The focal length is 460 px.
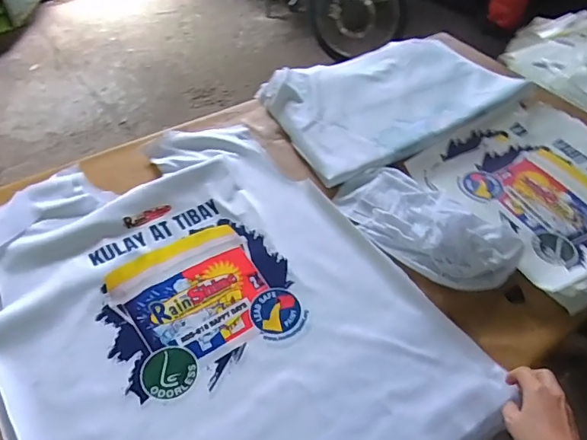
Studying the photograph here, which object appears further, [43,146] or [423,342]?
[43,146]

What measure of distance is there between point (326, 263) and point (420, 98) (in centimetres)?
52.2

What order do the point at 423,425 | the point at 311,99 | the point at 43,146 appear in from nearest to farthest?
the point at 423,425 < the point at 311,99 < the point at 43,146

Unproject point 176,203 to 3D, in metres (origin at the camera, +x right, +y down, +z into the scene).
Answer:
(-0.200, -0.028, 0.801)

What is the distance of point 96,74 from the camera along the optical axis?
2.560 metres

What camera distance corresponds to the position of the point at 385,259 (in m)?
0.725

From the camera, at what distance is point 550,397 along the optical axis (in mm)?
499

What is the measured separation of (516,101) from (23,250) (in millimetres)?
976

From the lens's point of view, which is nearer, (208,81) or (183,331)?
(183,331)

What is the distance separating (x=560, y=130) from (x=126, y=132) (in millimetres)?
1847

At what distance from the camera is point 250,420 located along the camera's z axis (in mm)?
568

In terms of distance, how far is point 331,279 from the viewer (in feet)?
2.325

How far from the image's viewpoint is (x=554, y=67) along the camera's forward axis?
1.198 metres

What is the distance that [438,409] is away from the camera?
0.577 meters

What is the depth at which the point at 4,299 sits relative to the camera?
2.217 ft

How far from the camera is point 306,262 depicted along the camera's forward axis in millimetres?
727

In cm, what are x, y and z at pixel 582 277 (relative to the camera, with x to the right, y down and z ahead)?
(44.8, 8.9, 67.4)

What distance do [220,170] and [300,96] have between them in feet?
0.834

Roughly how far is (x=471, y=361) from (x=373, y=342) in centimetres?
13.8

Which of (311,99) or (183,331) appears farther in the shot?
(311,99)

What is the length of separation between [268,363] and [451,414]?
0.247 meters

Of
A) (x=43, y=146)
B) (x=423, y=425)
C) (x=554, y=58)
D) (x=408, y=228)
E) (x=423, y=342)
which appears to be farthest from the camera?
(x=43, y=146)

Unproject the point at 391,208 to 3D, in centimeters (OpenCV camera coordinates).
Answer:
(17.3, -1.9, 79.0)
